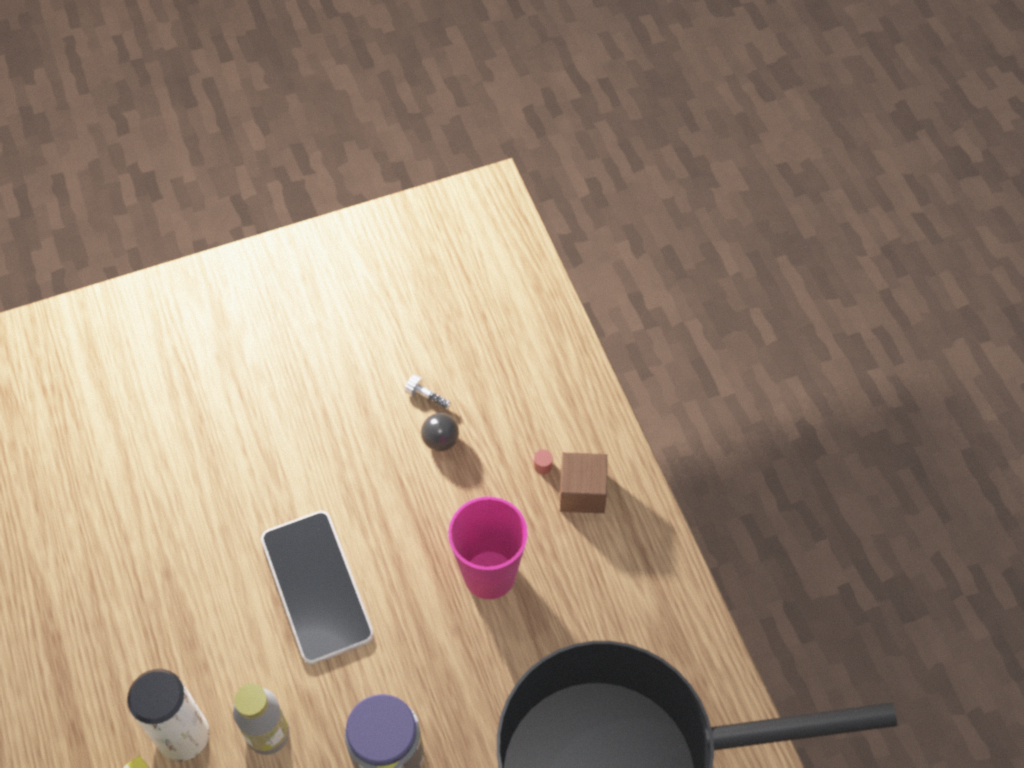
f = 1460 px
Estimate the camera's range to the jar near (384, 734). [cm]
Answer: Depth: 137 cm.
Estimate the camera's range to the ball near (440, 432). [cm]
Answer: Depth: 159 cm.
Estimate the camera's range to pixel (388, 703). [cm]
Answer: Depth: 138 cm.
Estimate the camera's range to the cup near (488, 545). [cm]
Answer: Depth: 155 cm.
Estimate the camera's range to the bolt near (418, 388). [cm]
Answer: Depth: 164 cm.
